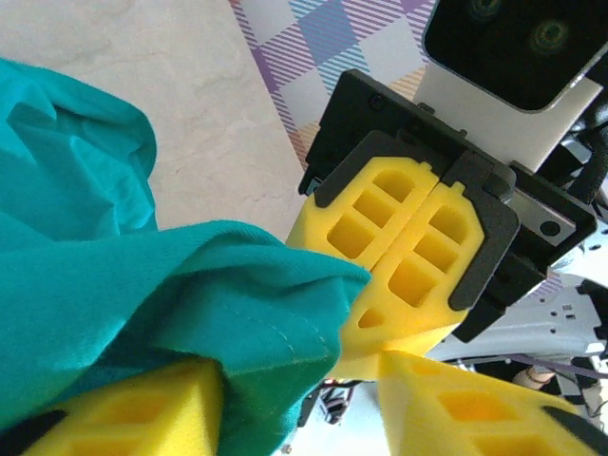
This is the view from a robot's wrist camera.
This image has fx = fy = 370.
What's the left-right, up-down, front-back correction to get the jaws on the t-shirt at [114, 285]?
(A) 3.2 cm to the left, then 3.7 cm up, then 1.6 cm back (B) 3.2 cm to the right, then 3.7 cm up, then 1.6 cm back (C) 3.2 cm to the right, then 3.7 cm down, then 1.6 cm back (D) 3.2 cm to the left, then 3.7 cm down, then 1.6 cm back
A
